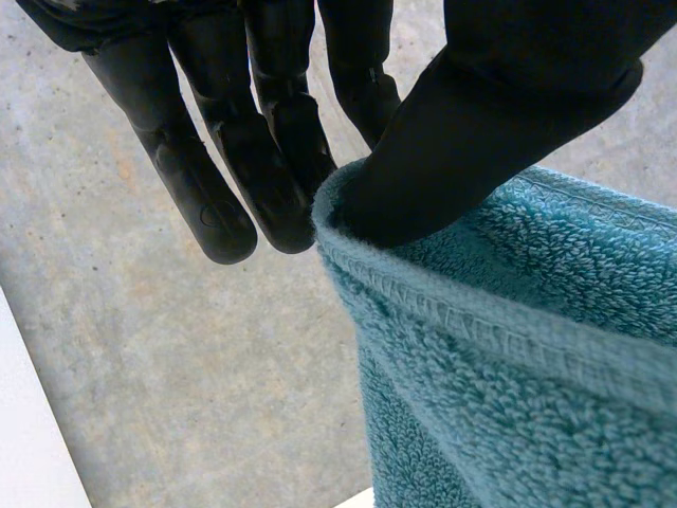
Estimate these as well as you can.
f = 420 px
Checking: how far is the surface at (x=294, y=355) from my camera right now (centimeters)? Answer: It's about 62.7 centimeters away.
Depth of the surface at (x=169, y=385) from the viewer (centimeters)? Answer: It's about 60.5 centimeters away.
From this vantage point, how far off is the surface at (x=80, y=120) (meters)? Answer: Roughly 0.629 meters from the viewpoint.
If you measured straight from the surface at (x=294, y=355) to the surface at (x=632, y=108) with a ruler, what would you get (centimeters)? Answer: About 72.8 centimeters.
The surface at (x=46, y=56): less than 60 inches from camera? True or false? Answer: true
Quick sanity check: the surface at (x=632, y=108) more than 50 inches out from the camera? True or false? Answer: false
